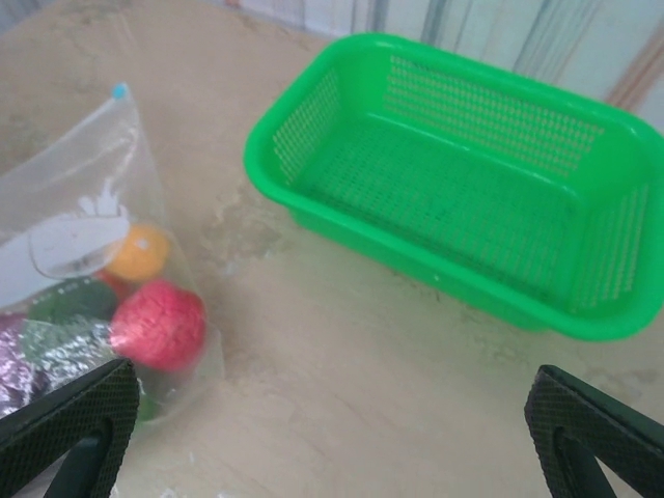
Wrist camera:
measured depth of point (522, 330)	39.7 cm.
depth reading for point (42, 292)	30.5 cm.
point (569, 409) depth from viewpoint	7.9 cm.
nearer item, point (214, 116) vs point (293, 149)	Point (293, 149).
